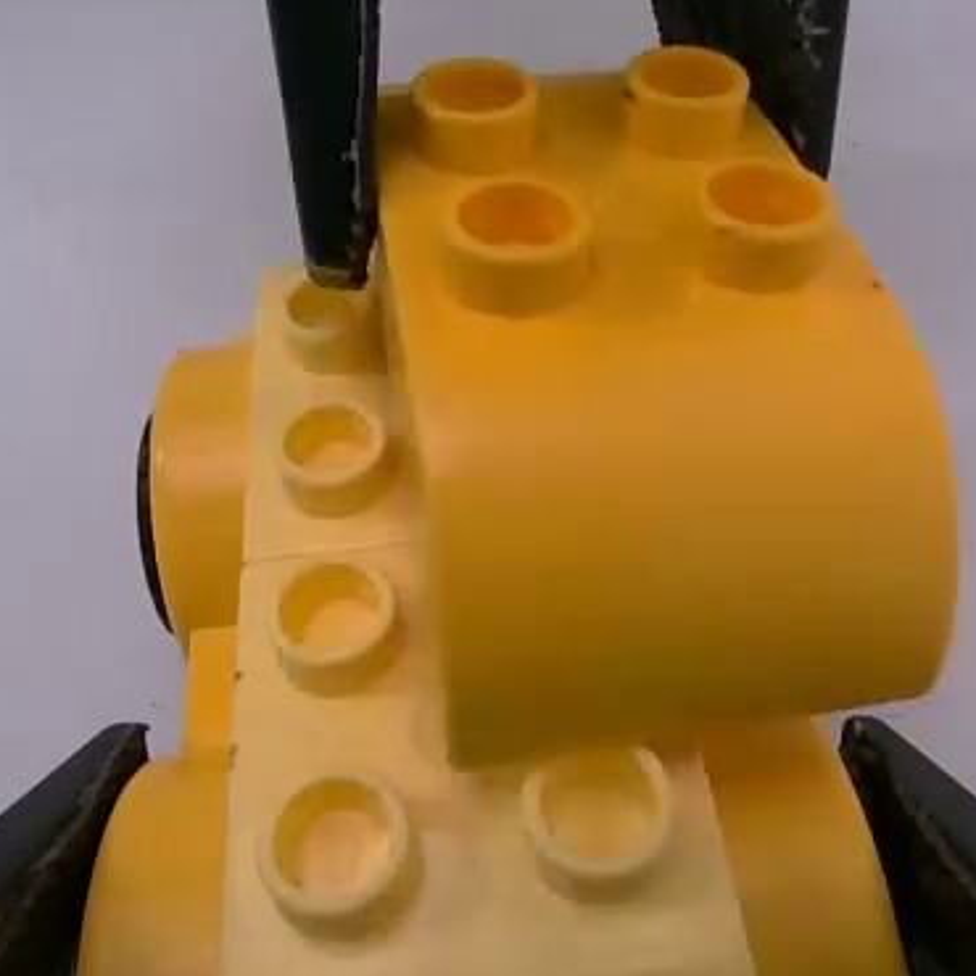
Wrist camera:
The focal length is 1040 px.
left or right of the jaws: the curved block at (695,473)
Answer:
Easy: right.
